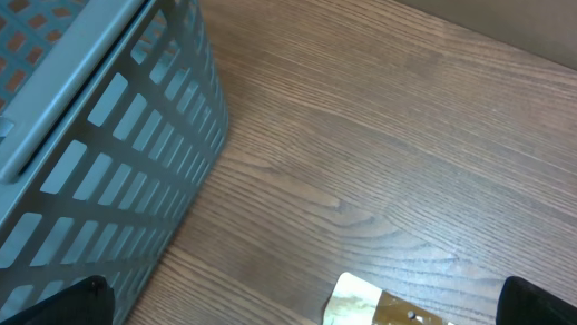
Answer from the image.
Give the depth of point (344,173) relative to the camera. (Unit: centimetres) 39.4 cm.
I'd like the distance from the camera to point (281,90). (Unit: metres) 0.425 m.
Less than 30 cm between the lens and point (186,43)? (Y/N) Y.
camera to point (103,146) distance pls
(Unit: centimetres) 19.0 cm.
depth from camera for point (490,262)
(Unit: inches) 14.1 in.
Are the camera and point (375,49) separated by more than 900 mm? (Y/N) N.
